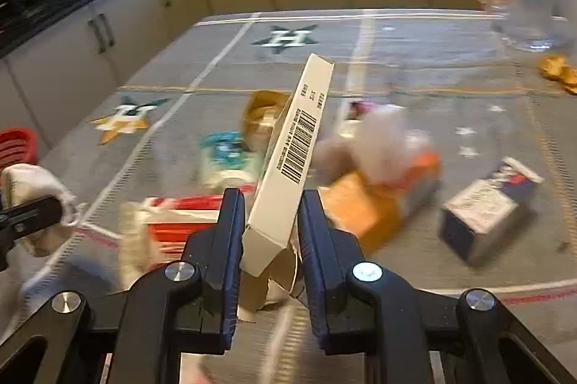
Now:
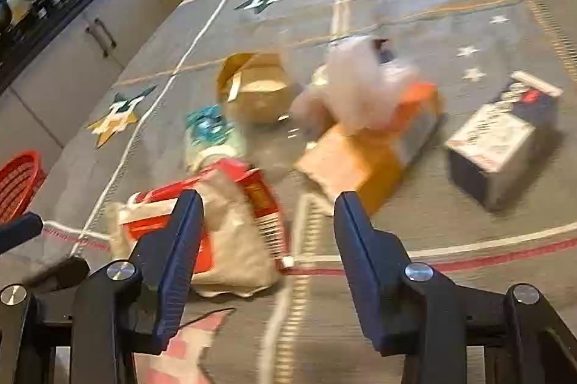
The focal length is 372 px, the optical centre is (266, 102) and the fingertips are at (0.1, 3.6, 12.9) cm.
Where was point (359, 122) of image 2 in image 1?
[378, 176]
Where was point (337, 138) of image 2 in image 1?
[351, 185]
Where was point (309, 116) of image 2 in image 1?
[328, 161]
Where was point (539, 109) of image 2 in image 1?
[522, 190]
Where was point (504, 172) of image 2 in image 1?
[488, 235]
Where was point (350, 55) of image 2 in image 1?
[385, 118]
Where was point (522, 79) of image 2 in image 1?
[512, 164]
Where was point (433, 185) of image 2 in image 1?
[423, 237]
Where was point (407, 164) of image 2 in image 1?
[405, 217]
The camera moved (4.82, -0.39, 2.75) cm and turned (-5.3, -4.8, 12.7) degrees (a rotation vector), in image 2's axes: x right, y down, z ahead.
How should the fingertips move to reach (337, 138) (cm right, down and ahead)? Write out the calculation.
In image 1: (351, 185)
Lens distortion: small
Corrected for the turn = (351, 185) rotated by (5.3, 4.8, -12.7) degrees = (396, 127)
Disparity in x = 396 − 337 = 59 px
Pixels from centre = 396 − 266 = 130 px
Depth = (focal length × move right − pixels from centre × move ahead) / disparity = (372 × 4.82 − 130 × 2.75) / 59 = (1793.04 − 357.5) / 59 = 1435.54 / 59 = 24.3 cm
Right of the camera = (x − centre x) × depth / focal length = (337 − 266) × 24.3 / 372 = 4.6 cm
Down from the camera = (y − centre y) × depth / focal length = (138 − 102) × 24.3 / 372 = 2.4 cm
From the fingertips = (right, down, depth) − fingertips = (4.6, 2.4, 24.3) − (0.1, 3.6, 12.9) = (4.5, -1.2, 11.4) cm
Between the fingers? no
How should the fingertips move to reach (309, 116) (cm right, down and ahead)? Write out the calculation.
In image 1: (328, 161)
Lens distortion: small
Corrected for the turn = (328, 161) rotated by (5.3, 4.8, -12.7) degrees = (368, 109)
Disparity in x = 368 − 309 = 59 px
Pixels from centre = 368 − 266 = 102 px
Depth = (focal length × move right − pixels from centre × move ahead) / disparity = (372 × 4.82 − 102 × 2.75) / 59 = (1793.04 − 280.5) / 59 = 1512.54 / 59 = 25.6 cm
Right of the camera = (x − centre x) × depth / focal length = (309 − 266) × 25.6 / 372 = 3.0 cm
Down from the camera = (y − centre y) × depth / focal length = (116 − 102) × 25.6 / 372 = 1.0 cm
From the fingertips = (right, down, depth) − fingertips = (3.0, 1.0, 25.6) − (0.1, 3.6, 12.9) = (2.9, -2.6, 12.7) cm
Between the fingers? no
